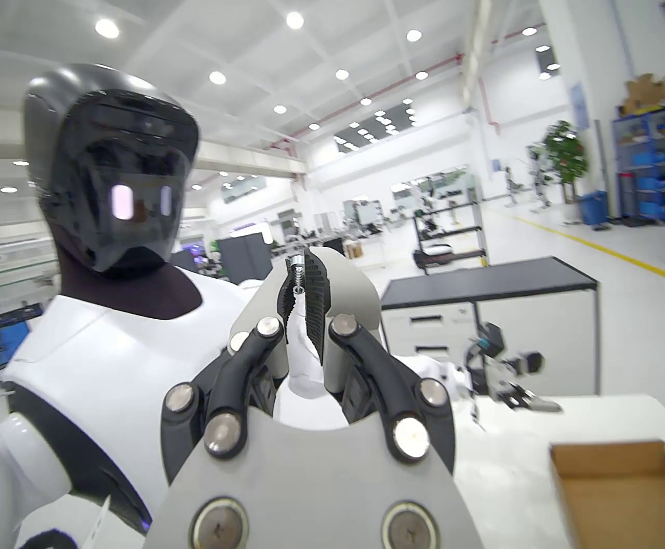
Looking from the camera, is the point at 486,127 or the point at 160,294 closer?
the point at 160,294

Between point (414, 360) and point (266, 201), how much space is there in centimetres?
705.0

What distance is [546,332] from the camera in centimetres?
81.4

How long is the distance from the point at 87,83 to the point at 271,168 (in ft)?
22.879

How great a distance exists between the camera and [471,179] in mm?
5313

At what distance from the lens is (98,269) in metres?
0.290

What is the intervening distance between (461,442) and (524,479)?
0.149 metres

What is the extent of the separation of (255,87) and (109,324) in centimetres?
568.7

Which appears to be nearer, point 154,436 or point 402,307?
point 154,436

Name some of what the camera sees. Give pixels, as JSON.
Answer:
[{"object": "small bolt", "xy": [296, 271]}]

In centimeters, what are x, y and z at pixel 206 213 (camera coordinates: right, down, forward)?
(-309.4, -137.1, 671.7)

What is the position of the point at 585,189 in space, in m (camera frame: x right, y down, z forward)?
(3.803, -1.082, 3.249)

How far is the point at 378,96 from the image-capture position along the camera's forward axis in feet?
19.555

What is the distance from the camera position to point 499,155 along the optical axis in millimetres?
4899

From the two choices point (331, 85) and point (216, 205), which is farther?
point (216, 205)

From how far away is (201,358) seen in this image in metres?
0.282

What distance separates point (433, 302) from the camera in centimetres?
92.3

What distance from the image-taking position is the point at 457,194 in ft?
17.477
